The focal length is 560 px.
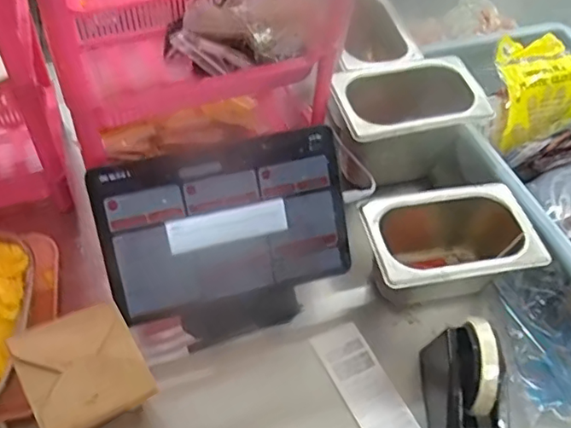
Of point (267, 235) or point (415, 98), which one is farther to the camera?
point (415, 98)

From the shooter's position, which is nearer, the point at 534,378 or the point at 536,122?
the point at 534,378

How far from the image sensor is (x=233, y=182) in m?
0.564

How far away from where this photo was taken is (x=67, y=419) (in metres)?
0.480

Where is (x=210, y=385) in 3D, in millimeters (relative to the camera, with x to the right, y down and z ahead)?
(-80, 184, 599)

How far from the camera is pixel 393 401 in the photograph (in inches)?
22.90

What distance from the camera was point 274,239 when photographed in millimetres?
586

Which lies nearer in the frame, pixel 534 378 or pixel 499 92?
pixel 534 378

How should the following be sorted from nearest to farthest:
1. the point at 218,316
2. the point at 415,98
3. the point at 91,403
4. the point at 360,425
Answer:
1. the point at 91,403
2. the point at 360,425
3. the point at 218,316
4. the point at 415,98

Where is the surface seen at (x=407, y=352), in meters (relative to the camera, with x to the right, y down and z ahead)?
(0.131, 0.149, 0.614)

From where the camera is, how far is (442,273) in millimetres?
568

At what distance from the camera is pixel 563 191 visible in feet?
2.443

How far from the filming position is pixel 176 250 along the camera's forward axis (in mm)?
554

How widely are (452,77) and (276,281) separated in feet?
1.065

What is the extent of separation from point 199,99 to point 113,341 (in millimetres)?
277

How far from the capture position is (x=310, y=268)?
0.605 meters

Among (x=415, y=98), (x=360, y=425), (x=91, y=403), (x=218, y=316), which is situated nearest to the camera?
(x=91, y=403)

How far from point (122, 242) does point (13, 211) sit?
253mm

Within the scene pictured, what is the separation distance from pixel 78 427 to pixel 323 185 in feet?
1.064

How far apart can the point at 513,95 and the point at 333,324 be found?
37.5 centimetres

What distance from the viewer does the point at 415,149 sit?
0.772 m

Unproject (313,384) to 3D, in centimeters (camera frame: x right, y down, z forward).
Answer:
(3.1, 18.9, 62.7)

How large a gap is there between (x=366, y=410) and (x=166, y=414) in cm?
20.1
